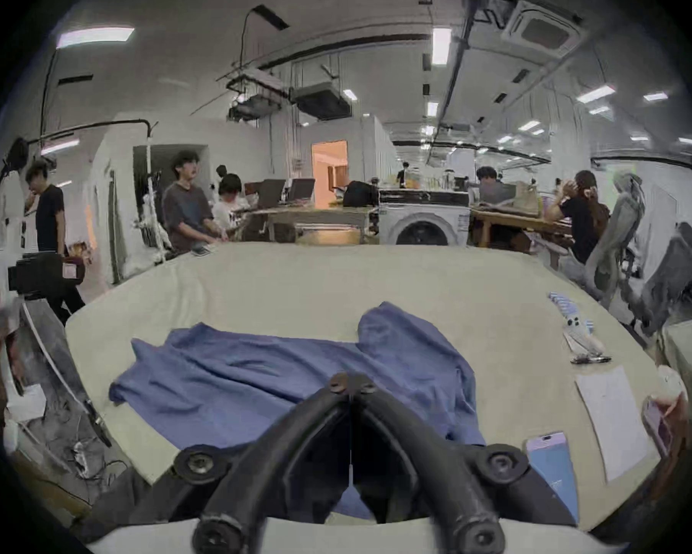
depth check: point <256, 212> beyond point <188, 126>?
No
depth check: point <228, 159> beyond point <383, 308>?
Yes
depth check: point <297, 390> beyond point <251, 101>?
No
